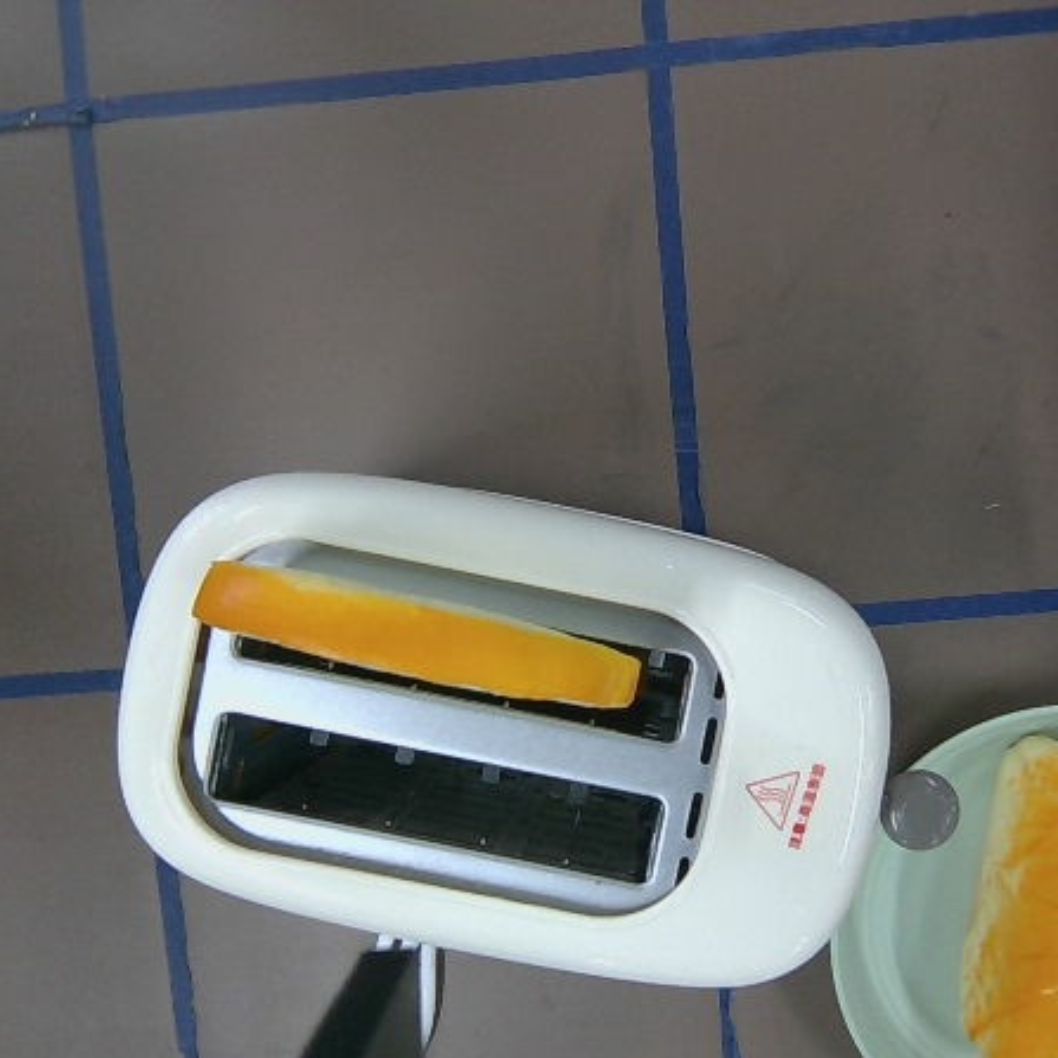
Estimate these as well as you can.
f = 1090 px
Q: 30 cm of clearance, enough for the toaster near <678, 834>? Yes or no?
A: yes
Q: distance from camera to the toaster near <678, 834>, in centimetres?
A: It's 31.7 cm away.
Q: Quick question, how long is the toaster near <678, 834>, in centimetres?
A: 21.8 cm.
